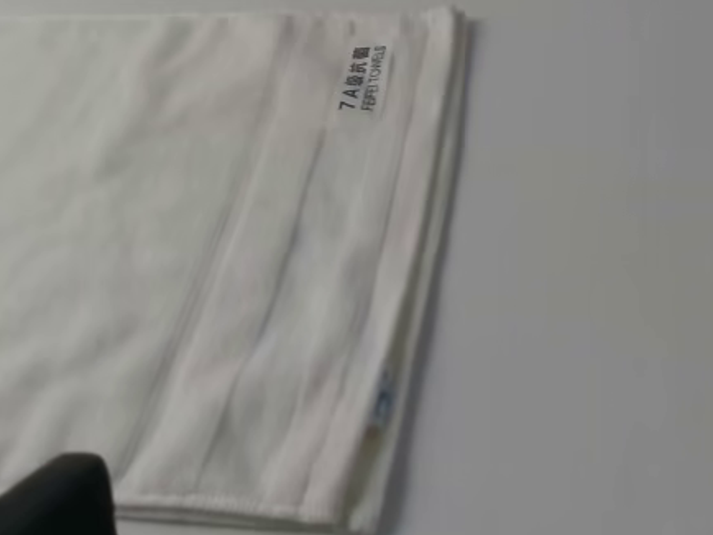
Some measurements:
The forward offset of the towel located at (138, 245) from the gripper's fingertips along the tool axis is 37 cm.
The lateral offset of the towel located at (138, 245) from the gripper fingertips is 17 cm left.
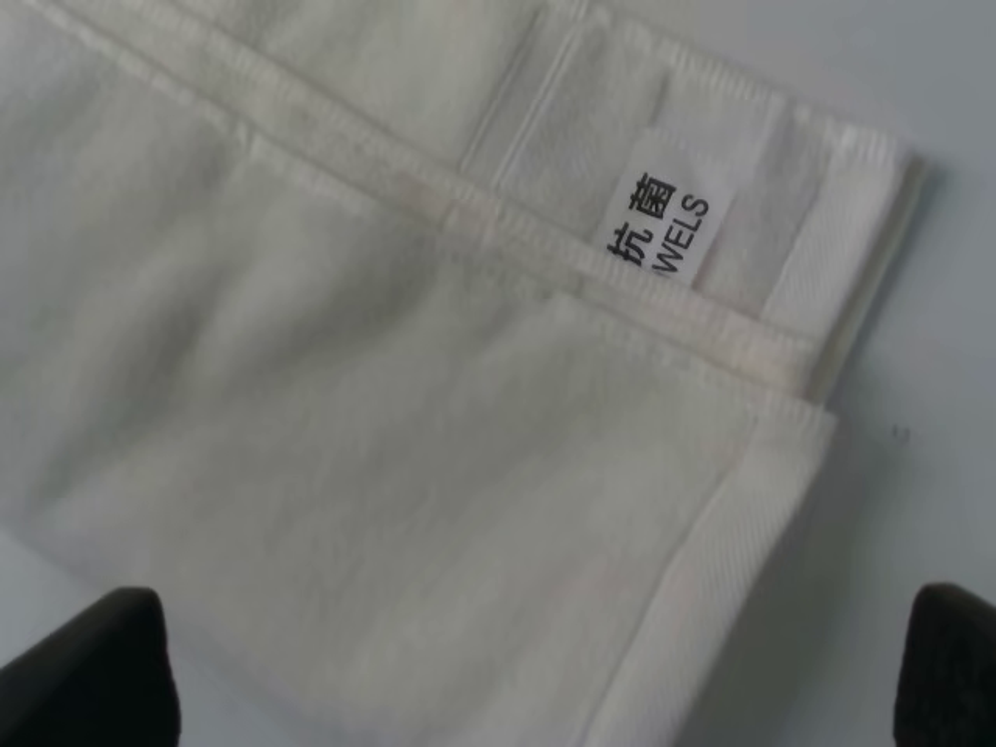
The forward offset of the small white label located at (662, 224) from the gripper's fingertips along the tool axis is 15 cm.
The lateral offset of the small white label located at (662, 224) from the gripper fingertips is 4 cm right.
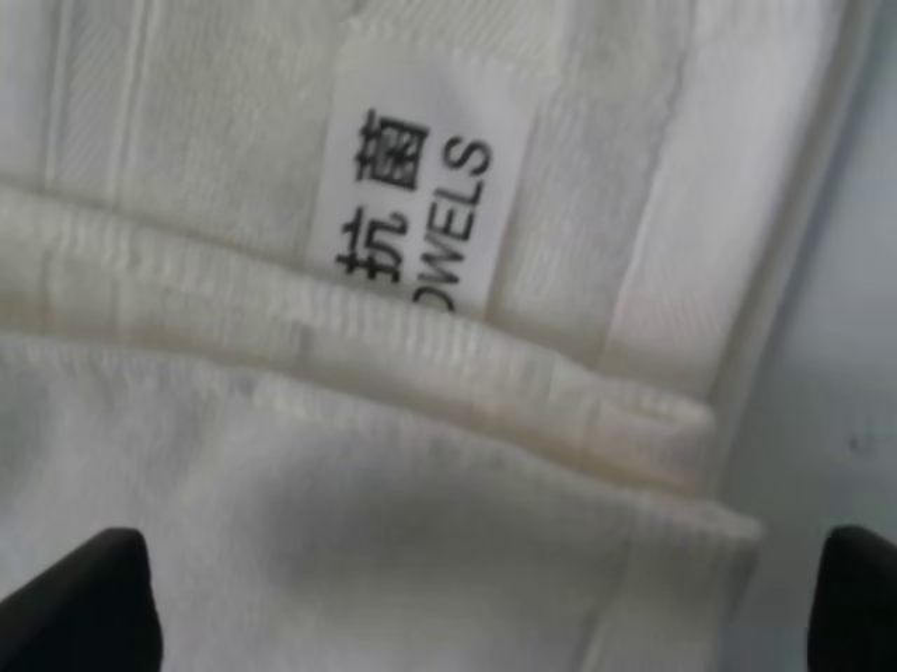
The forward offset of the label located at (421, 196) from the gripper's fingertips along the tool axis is 3 cm.
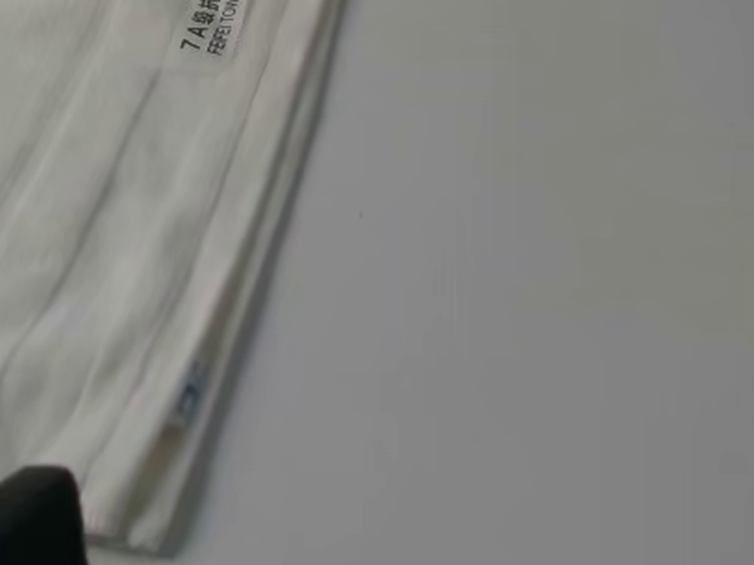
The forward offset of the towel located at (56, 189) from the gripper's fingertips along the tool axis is 35 cm.
